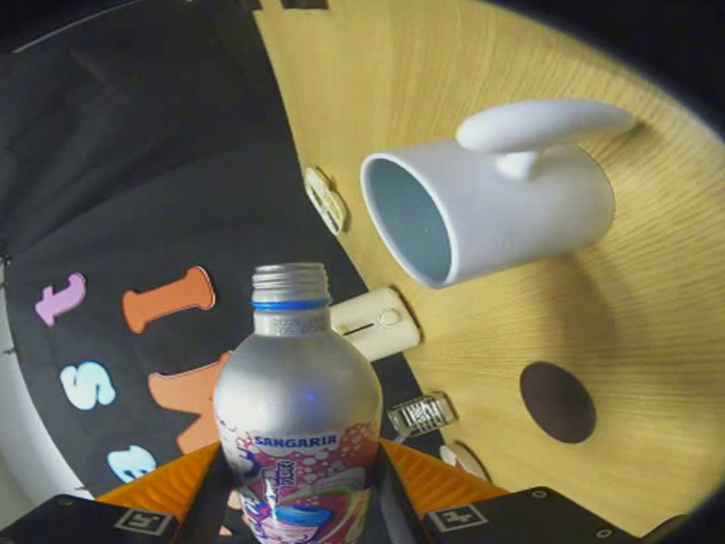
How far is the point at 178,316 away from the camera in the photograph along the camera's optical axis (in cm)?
80.0

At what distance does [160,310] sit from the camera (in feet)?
2.612

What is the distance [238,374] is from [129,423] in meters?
0.996

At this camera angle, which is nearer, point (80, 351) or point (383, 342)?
point (383, 342)

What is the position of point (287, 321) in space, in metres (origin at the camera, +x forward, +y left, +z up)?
(0.104, 0.023, -0.018)

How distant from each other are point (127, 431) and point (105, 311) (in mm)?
426

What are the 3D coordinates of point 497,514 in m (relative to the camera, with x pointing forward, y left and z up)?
(0.060, -0.039, -0.065)

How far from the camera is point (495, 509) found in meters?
0.062

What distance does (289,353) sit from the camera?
0.100 metres

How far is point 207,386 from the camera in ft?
2.547

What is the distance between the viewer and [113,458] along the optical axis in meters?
0.681

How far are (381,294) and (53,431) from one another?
47.31 inches

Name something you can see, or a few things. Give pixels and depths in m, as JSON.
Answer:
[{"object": "bottle", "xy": [298, 406], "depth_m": 0.090}]

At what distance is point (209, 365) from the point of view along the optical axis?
78.8 cm

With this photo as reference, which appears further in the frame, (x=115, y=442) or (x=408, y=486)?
(x=115, y=442)

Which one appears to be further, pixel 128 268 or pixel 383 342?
pixel 128 268

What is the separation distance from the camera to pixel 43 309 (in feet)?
2.428

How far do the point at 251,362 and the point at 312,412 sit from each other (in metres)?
0.027
